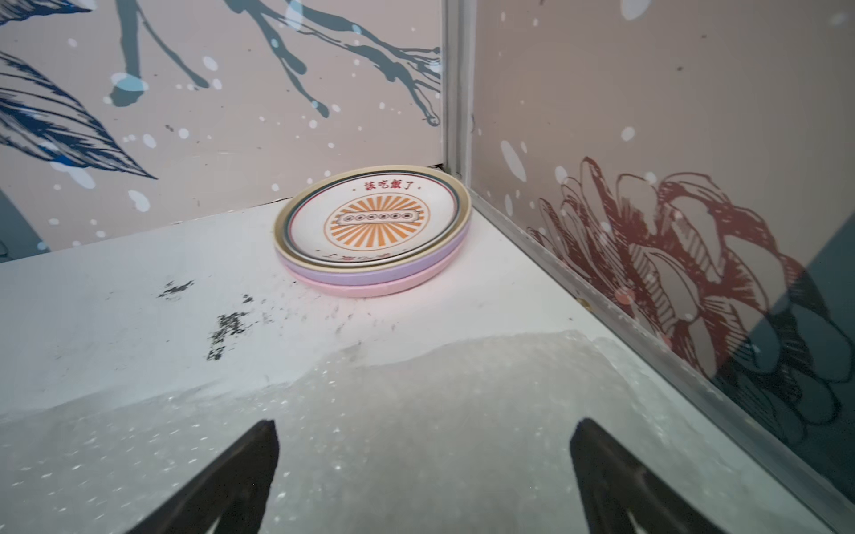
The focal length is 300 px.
1. how much further does the gripper need to advance to be level with the bubble wrap located at column 416, row 406
Report lengths in inches.
The bubble wrap located at column 416, row 406: 2.9 in.
